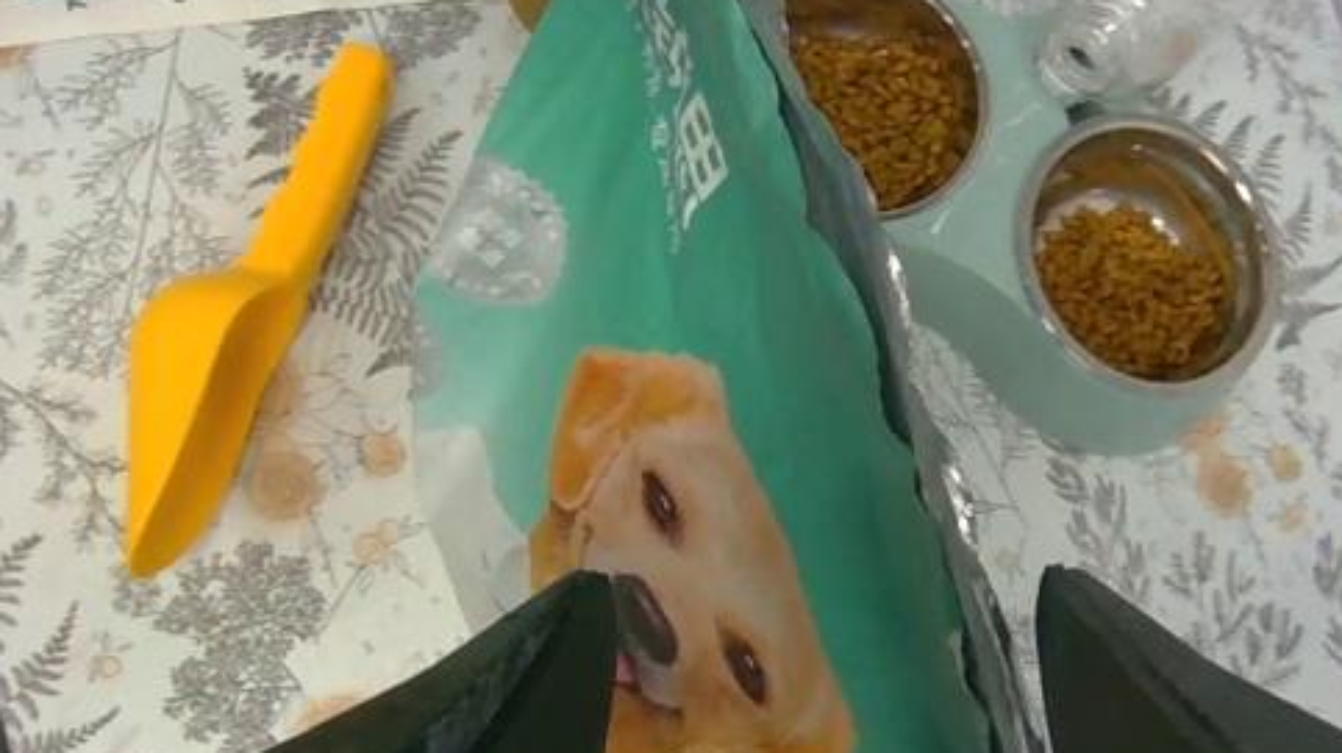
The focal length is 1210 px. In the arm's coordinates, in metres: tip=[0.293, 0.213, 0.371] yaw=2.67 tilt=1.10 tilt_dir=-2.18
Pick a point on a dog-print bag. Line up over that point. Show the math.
Dog-print bag: at (676, 434)
Spot straight below the gripper: (691, 636)
Error right in the image ≈ -0.005 m
Error up in the image ≈ 0.040 m
Image right, in the arm's axes = (cos(yaw), sin(yaw)) = (cos(2.67), sin(2.67)) = (-0.891, 0.454)
Image up, in the arm's axes = (-sin(yaw), cos(yaw)) = (-0.454, -0.891)
Move = error right · image right + error up · image up = -0.005 · (-0.891, 0.454) + 0.040 · (-0.454, -0.891) = (-0.014, -0.038) m
Goal = tip + move = (0.293, 0.213) + (-0.014, -0.038) = (0.279, 0.175) m
Length of the move = √((-0.014)² + (-0.038)²) = 0.040 m
Lined up already (within 0.02 m)? 0.040 ≥ 0.02, so no
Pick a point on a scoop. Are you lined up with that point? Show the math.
Scoop: at (218, 323)
Spot straight below the gripper: (691, 636)
Error right in the image ≈ -0.141 m
Error up in the image ≈ 0.116 m
Image right, in the arm's axes = (cos(yaw), sin(yaw)) = (cos(2.67), sin(2.67)) = (-0.891, 0.454)
Image up, in the arm's axes = (-sin(yaw), cos(yaw)) = (-0.454, -0.891)
Move = error right · image right + error up · image up = -0.141 · (-0.891, 0.454) + 0.116 · (-0.454, -0.891) = (0.073, -0.167) m
Goal = tip + move = (0.293, 0.213) + (0.073, -0.167) = (0.366, 0.046) m
Length of the move = √(0.073² + (-0.167)²) = 0.182 m
Lined up (within 0.02 m)? 0.182 ≥ 0.02, so no
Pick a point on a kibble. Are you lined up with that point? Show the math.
Kibble: at (890, 84)
Spot straight below the gripper: (691, 636)
Error right in the image ≈ 0.119 m
Error up in the image ≈ 0.258 m
Image right, in the arm's axes = (cos(yaw), sin(yaw)) = (cos(2.67), sin(2.67)) = (-0.891, 0.454)
Image up, in the arm's axes = (-sin(yaw), cos(yaw)) = (-0.454, -0.891)
Move = error right · image right + error up · image up = 0.119 · (-0.891, 0.454) + 0.258 · (-0.454, -0.891) = (-0.223, -0.176) m
Goal = tip + move = (0.293, 0.213) + (-0.223, -0.176) = (0.070, 0.037) m
Length of the move = √((-0.223)² + (-0.176)²) = 0.284 m
Lined up (within 0.02 m)? 0.284 ≥ 0.02, so no
